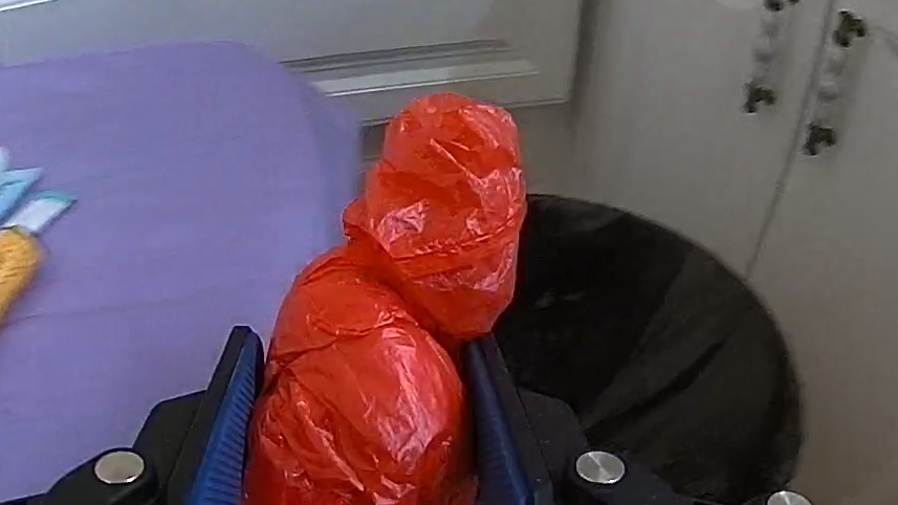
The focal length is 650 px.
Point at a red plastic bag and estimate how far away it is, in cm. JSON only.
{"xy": [359, 458], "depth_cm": 9.1}
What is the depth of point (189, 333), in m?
0.227
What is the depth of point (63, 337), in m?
0.225
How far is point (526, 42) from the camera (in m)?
0.754
